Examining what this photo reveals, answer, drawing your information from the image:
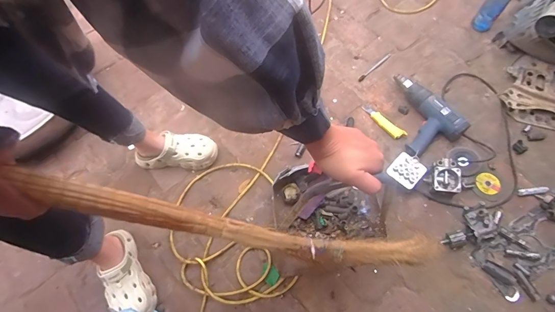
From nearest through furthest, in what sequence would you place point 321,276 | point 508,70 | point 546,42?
point 321,276, point 546,42, point 508,70

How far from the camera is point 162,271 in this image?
0.929 m

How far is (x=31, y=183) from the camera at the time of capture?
402 mm

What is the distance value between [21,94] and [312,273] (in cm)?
81.3

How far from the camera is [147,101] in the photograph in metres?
1.206

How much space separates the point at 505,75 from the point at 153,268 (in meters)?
1.292

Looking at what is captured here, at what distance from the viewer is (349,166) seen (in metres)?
0.404

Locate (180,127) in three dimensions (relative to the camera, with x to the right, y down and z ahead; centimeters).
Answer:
(-33.3, -9.8, 113.9)

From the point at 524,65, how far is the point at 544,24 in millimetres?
145

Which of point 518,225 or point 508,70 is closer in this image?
point 518,225

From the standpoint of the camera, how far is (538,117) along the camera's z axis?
3.438ft

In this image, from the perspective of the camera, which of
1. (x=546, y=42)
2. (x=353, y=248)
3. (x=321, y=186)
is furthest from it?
(x=546, y=42)

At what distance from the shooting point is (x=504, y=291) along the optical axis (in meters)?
0.840

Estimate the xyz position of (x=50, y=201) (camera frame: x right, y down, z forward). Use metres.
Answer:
(-0.285, 0.057, 0.414)

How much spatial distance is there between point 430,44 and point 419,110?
0.322 m

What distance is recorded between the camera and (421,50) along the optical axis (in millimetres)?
1199

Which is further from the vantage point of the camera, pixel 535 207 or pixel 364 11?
pixel 364 11

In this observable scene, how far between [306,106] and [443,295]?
75.5 centimetres

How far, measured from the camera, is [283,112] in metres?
0.309

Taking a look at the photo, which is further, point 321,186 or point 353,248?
point 353,248

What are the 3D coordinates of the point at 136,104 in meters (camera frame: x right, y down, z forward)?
(-0.508, -0.185, 1.195)

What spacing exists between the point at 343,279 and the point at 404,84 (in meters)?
0.651

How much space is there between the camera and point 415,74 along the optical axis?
1167mm
